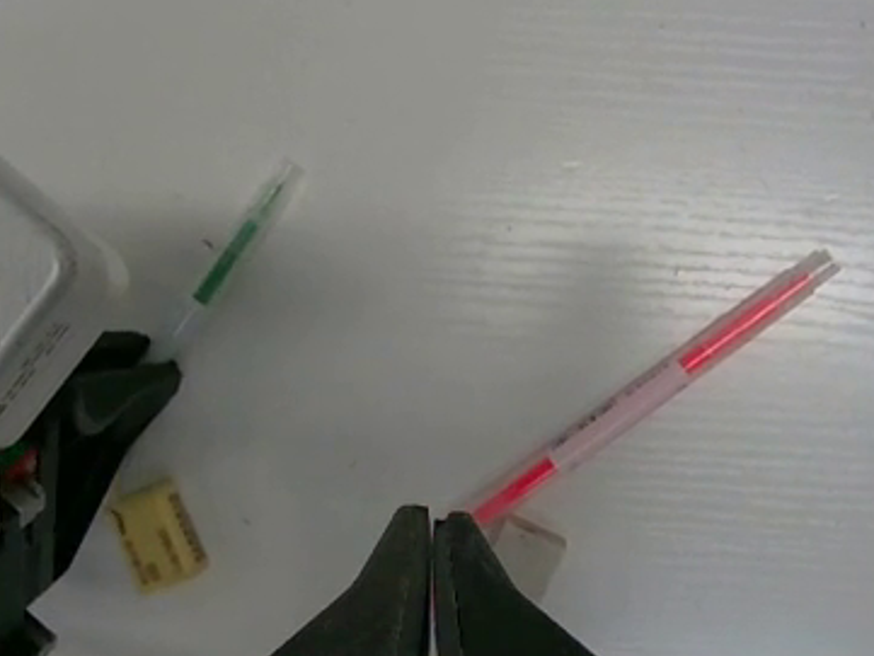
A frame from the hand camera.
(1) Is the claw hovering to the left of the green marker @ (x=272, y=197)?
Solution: no
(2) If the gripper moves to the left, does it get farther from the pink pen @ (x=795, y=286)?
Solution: yes
